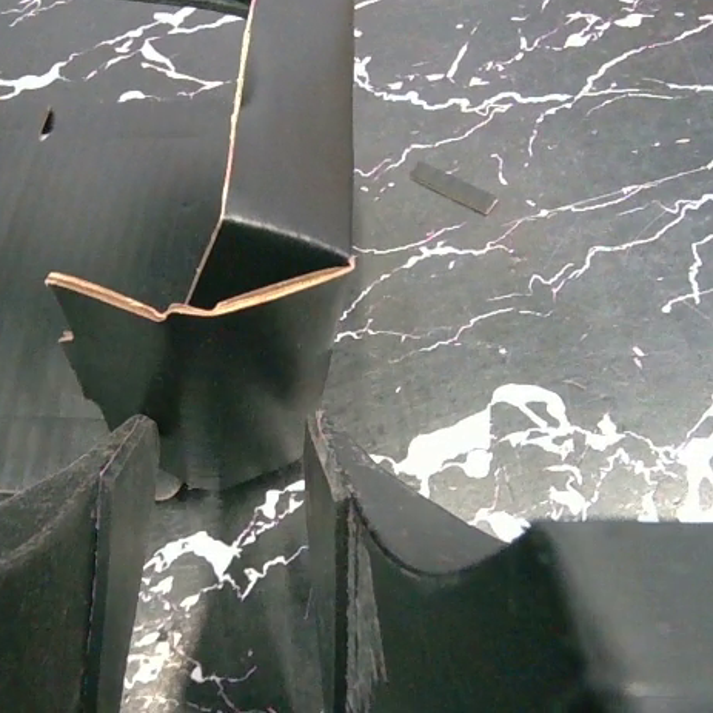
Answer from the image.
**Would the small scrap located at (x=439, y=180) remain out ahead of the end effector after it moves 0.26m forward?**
No.

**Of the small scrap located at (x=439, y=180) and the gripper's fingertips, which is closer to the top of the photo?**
The small scrap located at (x=439, y=180).

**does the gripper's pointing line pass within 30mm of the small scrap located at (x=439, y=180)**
No.

